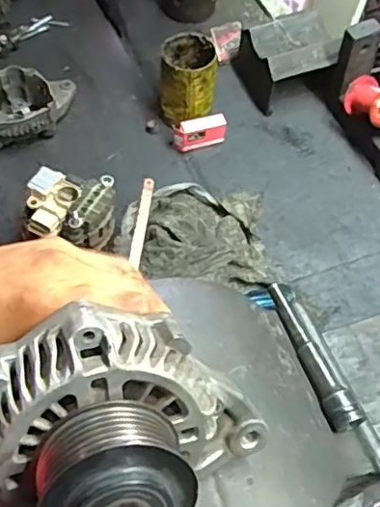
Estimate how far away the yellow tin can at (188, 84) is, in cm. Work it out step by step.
Edges: (182, 32), (179, 124)
Physical size: about 13.1 cm
Size in pixels = sqrt((182 - 179)^2 + (124 - 32)^2) = 92 px
Focal length: about 570 px
Distance from the camera = focal length * physical size / size in pixels = 570 * 13.1 / 92 = 81.2 cm
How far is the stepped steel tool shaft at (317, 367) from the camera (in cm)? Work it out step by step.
Edges: (279, 283), (351, 427)
Physical size: about 12.5 cm
Size in pixels = sqrt((351 - 279)^2 + (427 - 283)^2) = 161 px
Distance from the camera = focal length * physical size / size in pixels = 570 * 12.5 / 161 = 44.3 cm
